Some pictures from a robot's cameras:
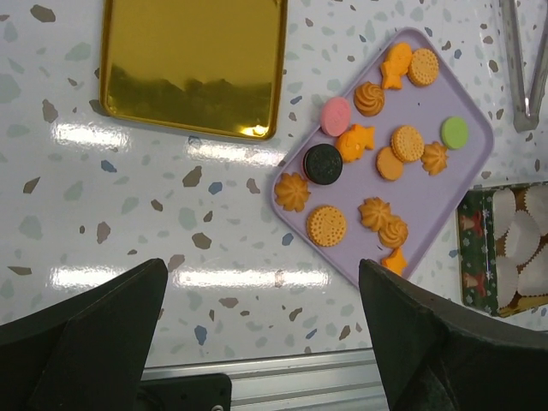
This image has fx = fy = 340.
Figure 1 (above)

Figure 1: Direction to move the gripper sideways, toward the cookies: right.
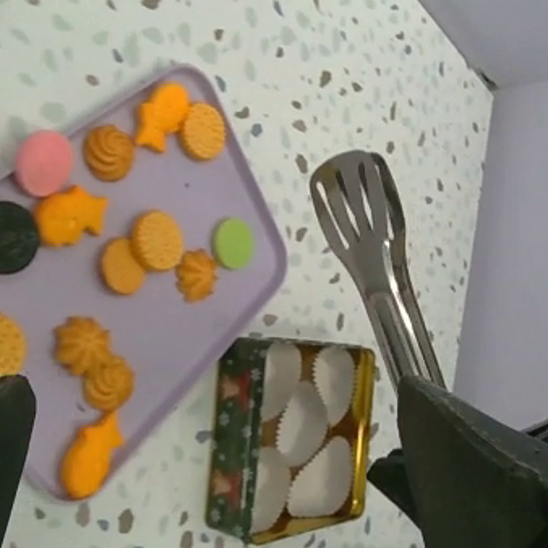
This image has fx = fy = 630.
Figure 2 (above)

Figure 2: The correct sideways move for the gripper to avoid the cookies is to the right.
